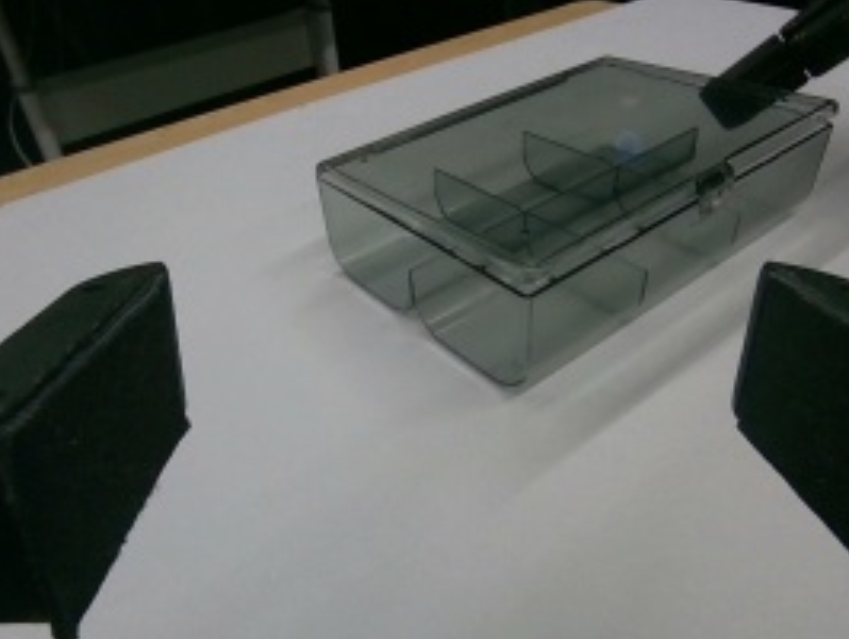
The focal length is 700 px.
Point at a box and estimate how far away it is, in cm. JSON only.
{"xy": [544, 209], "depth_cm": 29.0}
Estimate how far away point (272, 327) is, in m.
0.285
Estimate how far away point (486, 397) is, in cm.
24.1
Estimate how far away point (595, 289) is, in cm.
23.0
